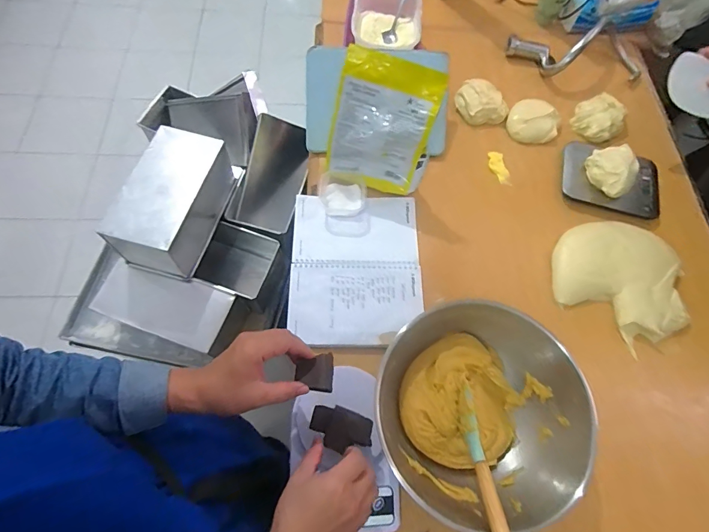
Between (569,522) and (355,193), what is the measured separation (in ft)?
1.92

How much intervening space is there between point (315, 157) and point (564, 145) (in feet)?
1.60

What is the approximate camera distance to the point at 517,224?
770 millimetres

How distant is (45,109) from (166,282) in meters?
1.44

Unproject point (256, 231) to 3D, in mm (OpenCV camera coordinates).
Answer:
(-202, -71, 807)

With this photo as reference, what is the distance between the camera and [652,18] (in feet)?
2.93

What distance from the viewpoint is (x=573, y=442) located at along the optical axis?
48.1 cm

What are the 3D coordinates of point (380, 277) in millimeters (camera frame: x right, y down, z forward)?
(43, 18, 636)

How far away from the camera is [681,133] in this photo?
146.8cm

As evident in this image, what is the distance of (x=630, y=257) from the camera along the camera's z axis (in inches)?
24.96

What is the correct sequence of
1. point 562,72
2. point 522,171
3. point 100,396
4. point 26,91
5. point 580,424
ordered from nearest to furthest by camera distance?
point 100,396 → point 580,424 → point 522,171 → point 562,72 → point 26,91

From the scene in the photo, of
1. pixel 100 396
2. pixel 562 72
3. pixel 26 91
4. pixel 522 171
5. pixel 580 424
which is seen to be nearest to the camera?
pixel 100 396

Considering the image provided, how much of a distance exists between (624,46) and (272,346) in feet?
3.32

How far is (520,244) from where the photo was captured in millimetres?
758

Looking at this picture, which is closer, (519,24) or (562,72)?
(562,72)

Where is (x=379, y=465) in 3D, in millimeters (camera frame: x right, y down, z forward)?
(33, 258, 509)

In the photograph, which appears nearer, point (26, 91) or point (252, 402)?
point (252, 402)

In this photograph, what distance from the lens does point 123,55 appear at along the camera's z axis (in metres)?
1.69

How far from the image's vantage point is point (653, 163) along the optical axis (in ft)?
2.42

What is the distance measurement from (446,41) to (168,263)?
749mm

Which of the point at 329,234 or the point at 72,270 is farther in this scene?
the point at 72,270

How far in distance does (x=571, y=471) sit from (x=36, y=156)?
1932 millimetres

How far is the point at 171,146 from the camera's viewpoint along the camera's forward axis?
0.71 m
